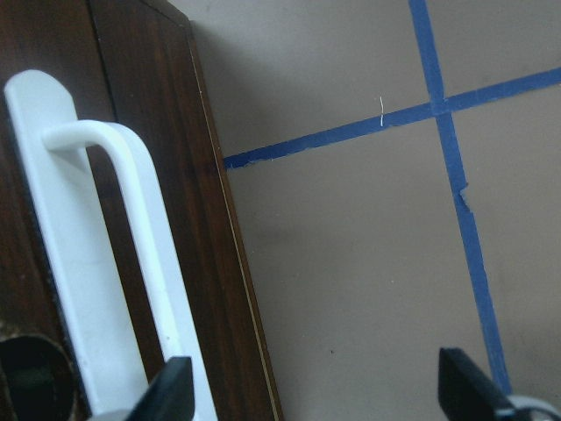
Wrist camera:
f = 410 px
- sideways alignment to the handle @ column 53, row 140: 0.089 m to the left
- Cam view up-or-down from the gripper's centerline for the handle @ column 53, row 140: Up
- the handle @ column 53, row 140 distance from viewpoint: 0.136 m
